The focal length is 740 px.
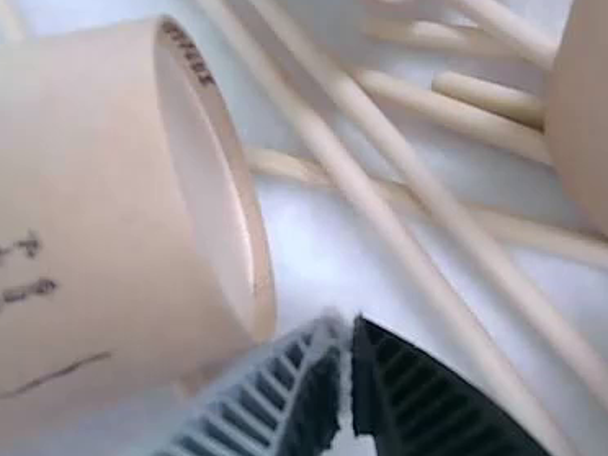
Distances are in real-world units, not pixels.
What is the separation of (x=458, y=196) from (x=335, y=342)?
32mm

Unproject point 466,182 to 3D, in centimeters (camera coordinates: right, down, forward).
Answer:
(2.8, -0.8, 12.7)

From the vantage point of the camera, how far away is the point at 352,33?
5.28 inches

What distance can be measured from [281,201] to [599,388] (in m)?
0.063

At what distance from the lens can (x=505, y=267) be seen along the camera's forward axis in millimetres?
119

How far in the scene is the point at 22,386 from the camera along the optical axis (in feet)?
0.305

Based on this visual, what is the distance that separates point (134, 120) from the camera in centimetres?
8.7

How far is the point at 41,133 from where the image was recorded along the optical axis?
8.7 centimetres

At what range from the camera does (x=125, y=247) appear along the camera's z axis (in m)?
0.088

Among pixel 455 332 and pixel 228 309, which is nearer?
pixel 228 309

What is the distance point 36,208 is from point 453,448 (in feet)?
0.185

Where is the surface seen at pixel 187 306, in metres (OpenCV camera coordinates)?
(-0.014, 0.010, 0.094)

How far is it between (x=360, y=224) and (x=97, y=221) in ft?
0.183

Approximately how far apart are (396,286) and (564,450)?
0.038m

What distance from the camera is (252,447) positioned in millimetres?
94

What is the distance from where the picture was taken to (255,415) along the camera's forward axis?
0.331 ft

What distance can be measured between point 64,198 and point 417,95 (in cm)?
6.4

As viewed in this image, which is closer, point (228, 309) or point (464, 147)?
point (228, 309)

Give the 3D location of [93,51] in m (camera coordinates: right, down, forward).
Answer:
(-0.026, -0.022, 0.093)

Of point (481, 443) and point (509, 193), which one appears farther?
point (509, 193)

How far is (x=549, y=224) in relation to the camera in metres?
0.123
